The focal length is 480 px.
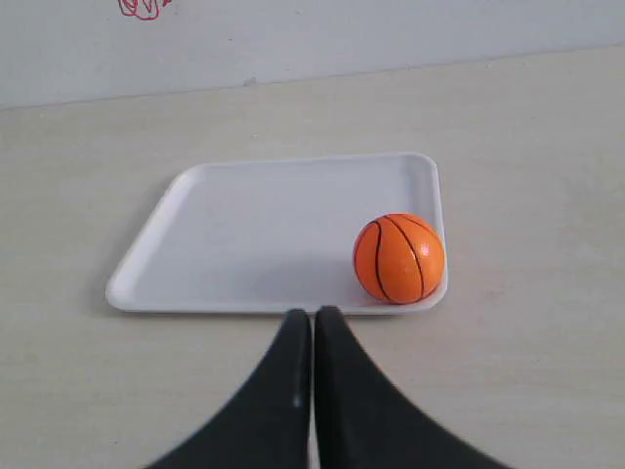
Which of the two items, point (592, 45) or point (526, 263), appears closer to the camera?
point (526, 263)

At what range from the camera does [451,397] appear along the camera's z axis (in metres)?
0.28

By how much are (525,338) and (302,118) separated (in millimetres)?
367

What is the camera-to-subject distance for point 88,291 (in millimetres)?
402

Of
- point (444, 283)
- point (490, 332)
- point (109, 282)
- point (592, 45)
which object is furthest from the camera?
point (592, 45)

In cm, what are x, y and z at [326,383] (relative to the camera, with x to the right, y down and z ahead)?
(0.3, 3.0, 8.6)

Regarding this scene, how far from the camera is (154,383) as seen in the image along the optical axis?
0.32 m

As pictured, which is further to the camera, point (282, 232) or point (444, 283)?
point (282, 232)

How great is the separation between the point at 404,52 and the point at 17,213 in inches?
19.52

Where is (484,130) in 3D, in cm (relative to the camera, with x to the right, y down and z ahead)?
(17.6, -8.6, 49.0)

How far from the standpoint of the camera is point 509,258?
0.35m

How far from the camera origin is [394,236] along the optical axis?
0.993 ft

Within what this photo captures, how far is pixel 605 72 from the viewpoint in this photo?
539 mm

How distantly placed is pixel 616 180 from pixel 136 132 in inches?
20.98

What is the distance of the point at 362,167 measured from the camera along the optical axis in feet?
1.55

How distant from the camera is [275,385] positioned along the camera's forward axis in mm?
81

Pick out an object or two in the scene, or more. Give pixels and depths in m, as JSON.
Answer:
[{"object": "white tray", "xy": [254, 234], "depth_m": 0.421}, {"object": "orange ball", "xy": [400, 258], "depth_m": 0.298}]

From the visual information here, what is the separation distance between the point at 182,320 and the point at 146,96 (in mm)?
463
